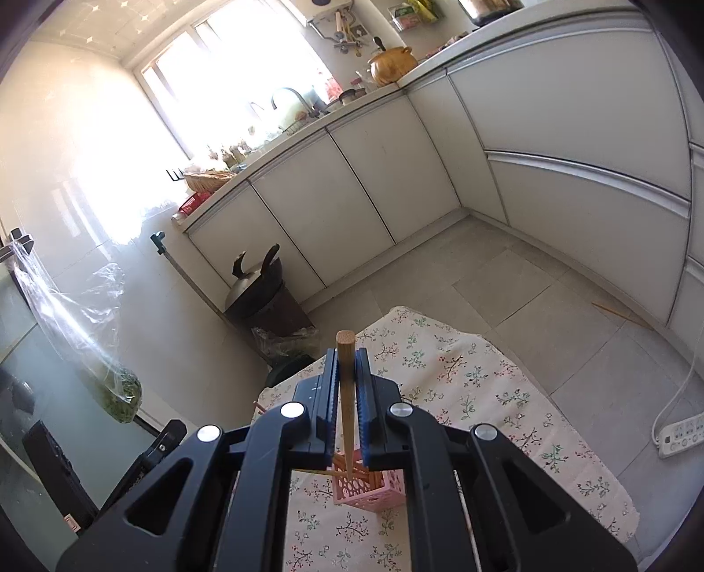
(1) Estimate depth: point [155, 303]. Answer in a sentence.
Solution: The camera sees point [155, 303] at a depth of 73 centimeters.
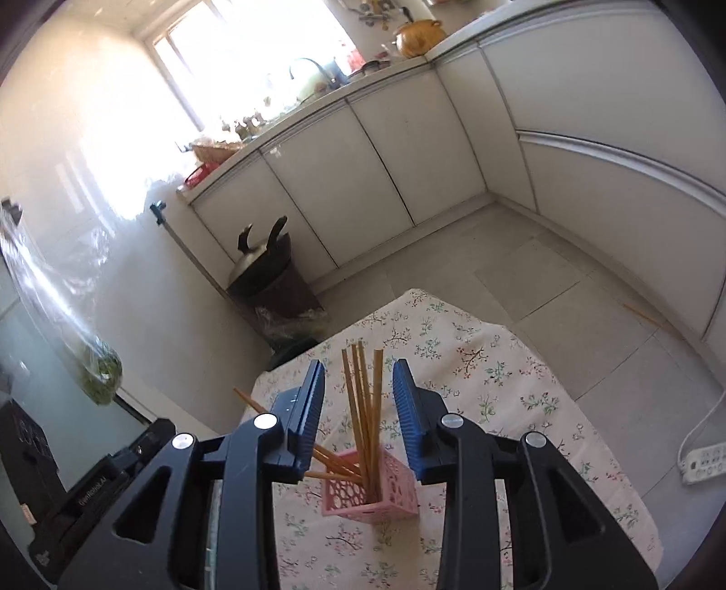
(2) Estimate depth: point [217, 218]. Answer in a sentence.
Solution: The camera sees point [217, 218] at a depth of 108 centimeters.
